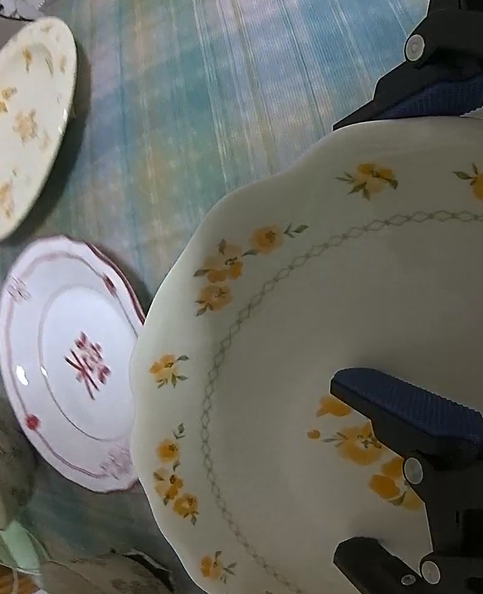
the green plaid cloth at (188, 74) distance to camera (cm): 20.8
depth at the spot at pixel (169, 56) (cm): 21.3
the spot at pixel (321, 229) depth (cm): 11.1
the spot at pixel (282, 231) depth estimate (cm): 11.2
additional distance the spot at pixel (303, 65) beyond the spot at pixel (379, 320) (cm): 5.8
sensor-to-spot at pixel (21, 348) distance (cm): 26.5
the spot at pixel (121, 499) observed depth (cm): 26.1
